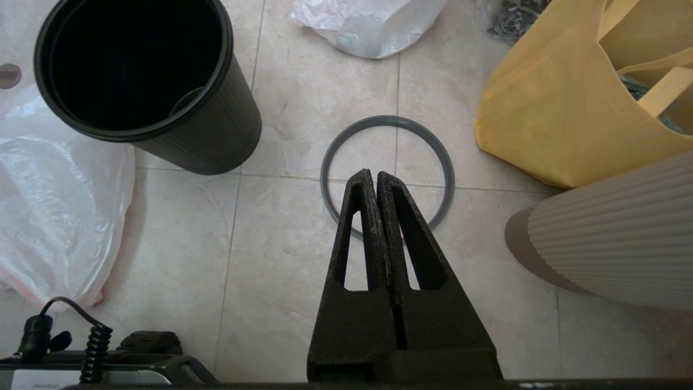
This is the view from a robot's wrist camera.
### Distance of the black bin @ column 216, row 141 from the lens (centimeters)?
54.2

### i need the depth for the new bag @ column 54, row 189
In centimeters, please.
55.5

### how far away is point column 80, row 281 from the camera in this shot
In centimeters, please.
56.9

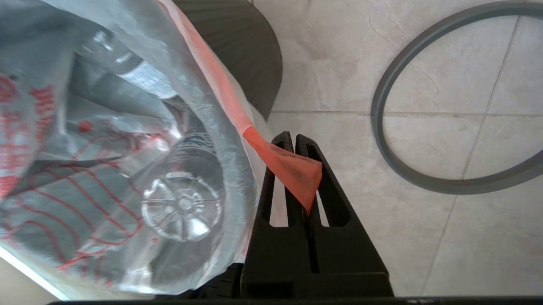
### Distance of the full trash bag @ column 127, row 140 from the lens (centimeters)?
28.4

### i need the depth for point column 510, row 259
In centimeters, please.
47.3

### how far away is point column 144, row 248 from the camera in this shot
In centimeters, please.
24.1

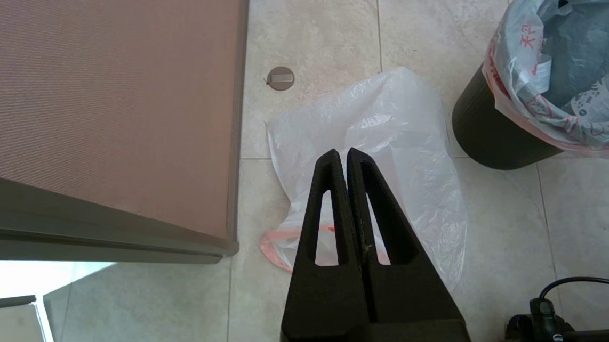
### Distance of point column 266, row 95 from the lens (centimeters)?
77.3

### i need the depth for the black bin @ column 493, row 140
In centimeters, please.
60.6

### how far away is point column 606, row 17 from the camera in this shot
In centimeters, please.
51.6

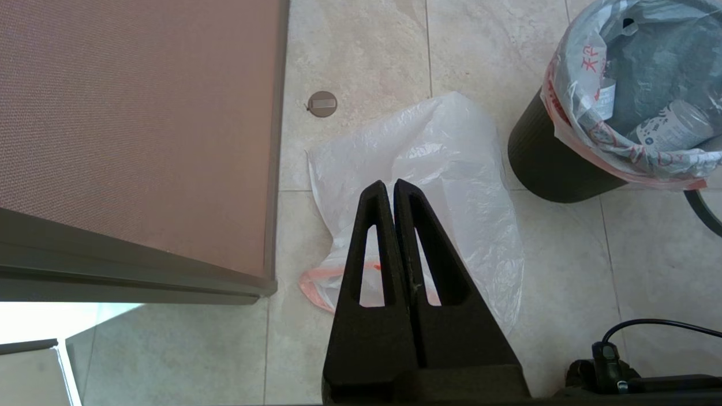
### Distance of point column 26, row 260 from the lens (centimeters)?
18.3

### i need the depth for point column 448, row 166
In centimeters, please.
57.0

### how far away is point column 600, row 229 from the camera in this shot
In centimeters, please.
70.0

